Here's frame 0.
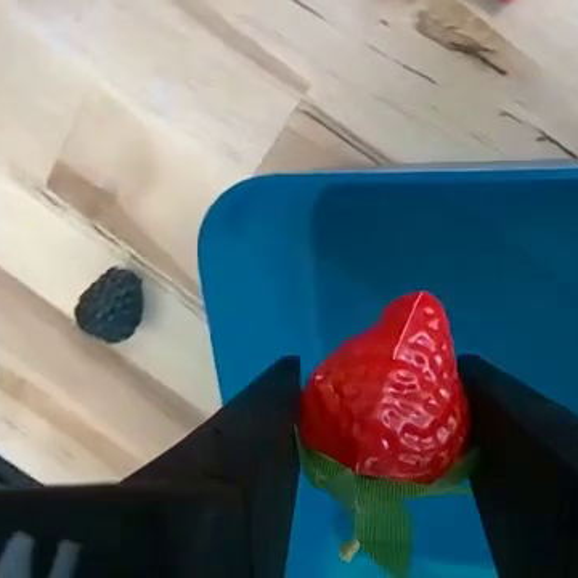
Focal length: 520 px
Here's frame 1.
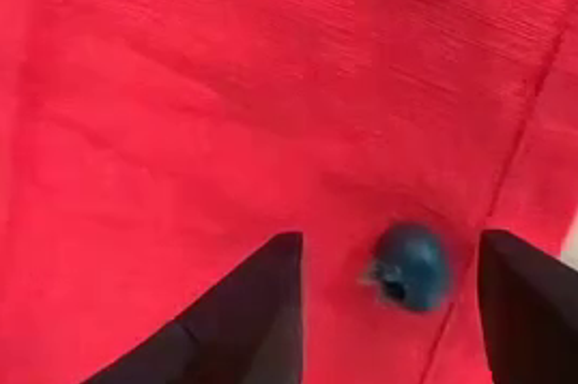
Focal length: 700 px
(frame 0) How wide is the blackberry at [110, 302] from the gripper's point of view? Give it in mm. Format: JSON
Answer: {"estimate_mm": 28}
